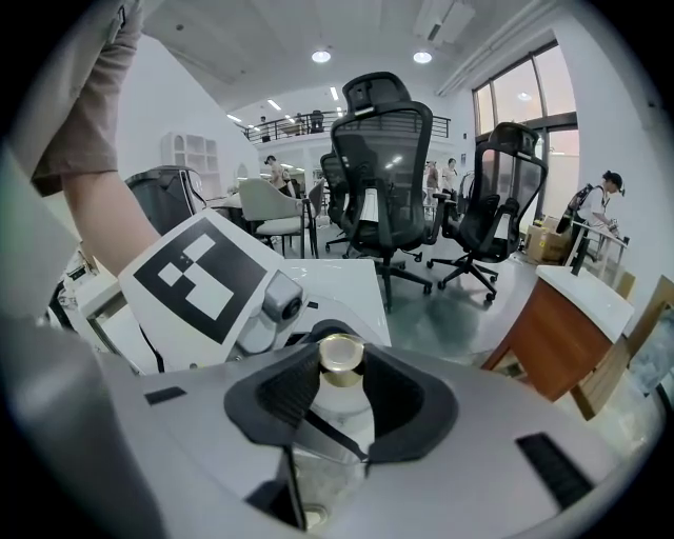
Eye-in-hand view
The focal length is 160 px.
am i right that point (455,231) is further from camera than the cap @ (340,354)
yes
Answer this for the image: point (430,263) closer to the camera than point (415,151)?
no
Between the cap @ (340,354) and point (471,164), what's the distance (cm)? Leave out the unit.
678.9
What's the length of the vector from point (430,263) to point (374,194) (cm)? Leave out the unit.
105.2
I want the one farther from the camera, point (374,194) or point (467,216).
point (467,216)
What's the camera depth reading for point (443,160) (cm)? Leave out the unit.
460.2
